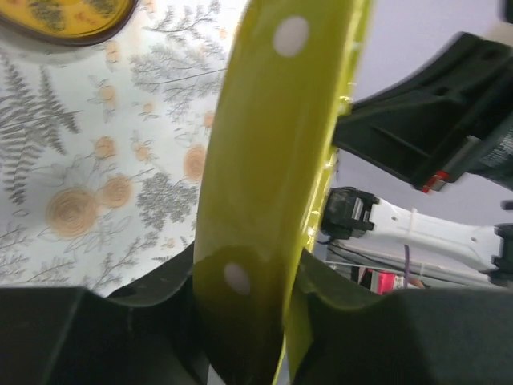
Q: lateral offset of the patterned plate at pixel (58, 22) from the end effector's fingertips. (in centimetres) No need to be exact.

13cm to the left

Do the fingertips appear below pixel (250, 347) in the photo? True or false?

false

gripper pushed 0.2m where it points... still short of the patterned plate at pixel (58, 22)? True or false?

false

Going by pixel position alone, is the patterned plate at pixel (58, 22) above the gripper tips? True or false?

true

